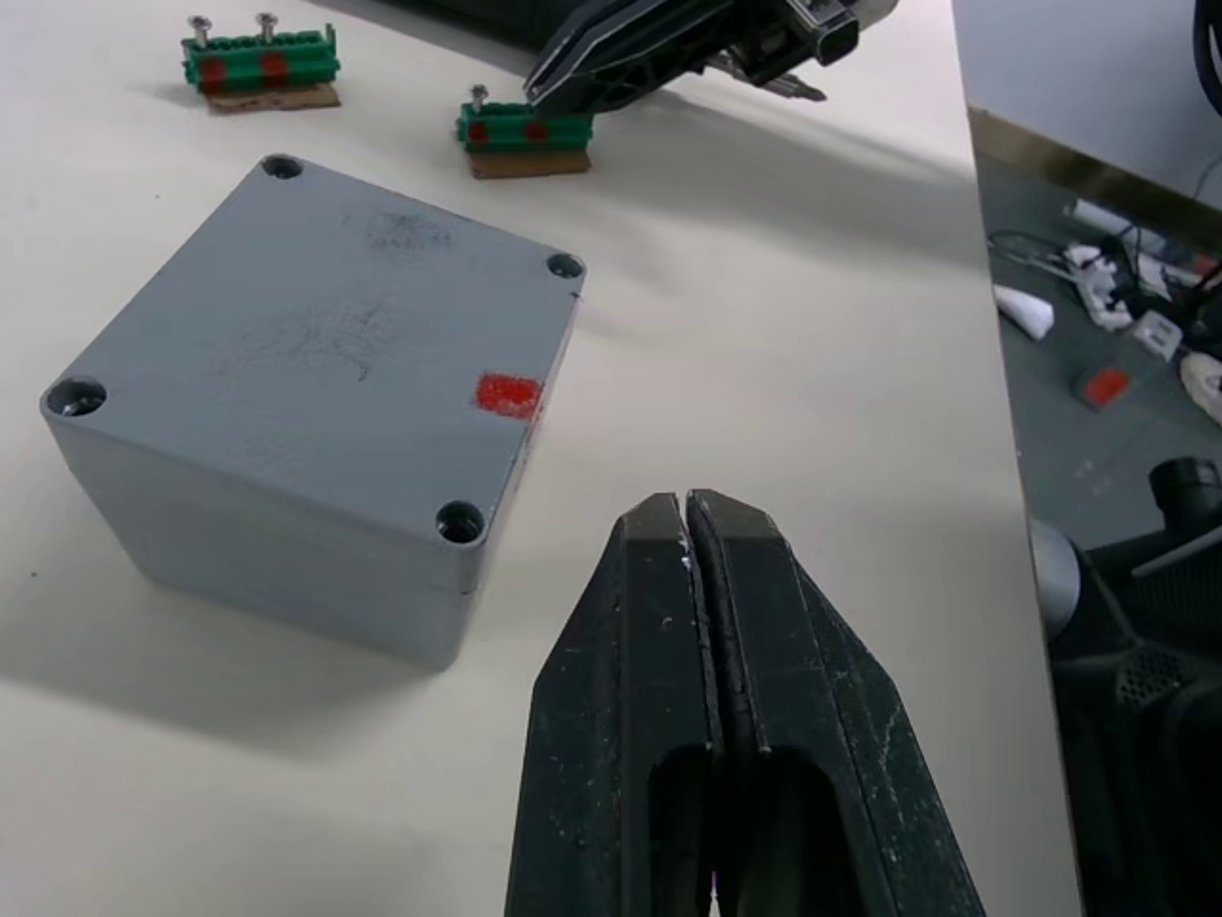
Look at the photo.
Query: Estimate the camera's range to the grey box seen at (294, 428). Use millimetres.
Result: About 115 mm.
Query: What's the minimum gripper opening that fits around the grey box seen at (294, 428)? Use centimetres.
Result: 6.9 cm, roughly.
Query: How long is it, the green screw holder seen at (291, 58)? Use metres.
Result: close to 0.046 m
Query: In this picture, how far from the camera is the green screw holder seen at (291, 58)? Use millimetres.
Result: About 240 mm.
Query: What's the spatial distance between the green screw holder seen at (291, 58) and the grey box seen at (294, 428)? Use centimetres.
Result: The distance is about 18.4 cm.
